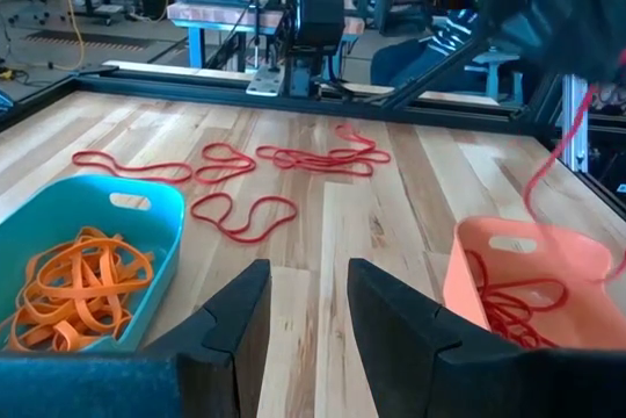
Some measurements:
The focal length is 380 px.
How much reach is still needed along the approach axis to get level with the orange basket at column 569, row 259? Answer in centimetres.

14.1 cm

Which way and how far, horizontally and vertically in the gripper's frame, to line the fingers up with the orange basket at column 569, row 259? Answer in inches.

7.7 in right; 2.6 in down

